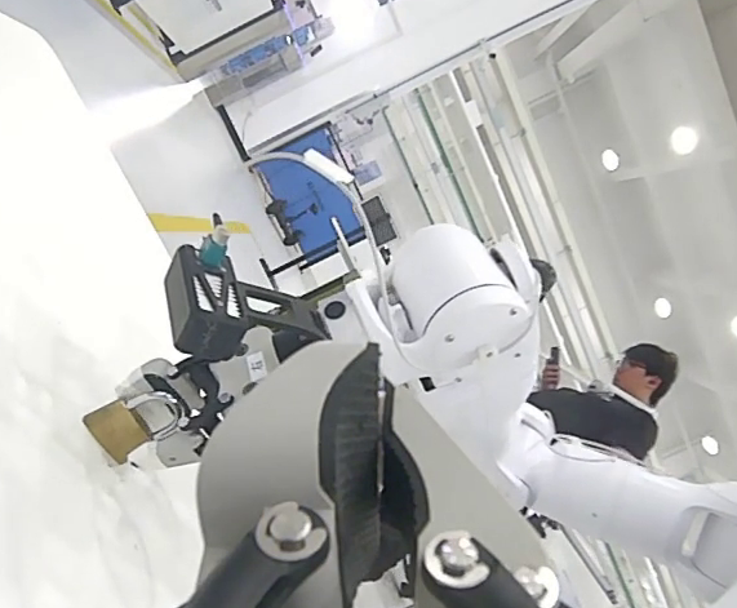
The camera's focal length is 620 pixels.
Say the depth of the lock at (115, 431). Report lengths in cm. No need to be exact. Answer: It's 43 cm away.
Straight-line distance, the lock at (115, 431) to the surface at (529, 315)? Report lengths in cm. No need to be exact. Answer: Approximately 30 cm.
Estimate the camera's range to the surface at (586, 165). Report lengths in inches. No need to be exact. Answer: The camera is 215 in from the surface at (586, 165).
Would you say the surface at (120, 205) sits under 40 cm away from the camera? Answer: No
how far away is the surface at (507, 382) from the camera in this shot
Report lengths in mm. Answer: That's 436 mm.
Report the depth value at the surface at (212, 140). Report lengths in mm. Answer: Roughly 4796 mm.
